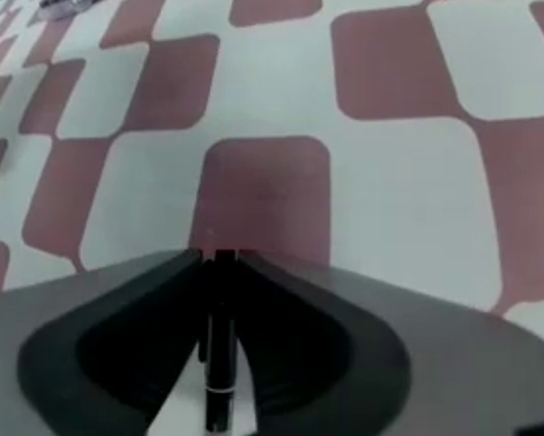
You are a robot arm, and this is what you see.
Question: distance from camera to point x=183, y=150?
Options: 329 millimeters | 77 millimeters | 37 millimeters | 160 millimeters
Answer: 160 millimeters

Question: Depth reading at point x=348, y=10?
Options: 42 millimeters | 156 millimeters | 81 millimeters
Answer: 156 millimeters

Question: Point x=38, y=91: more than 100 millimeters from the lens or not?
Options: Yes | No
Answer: Yes

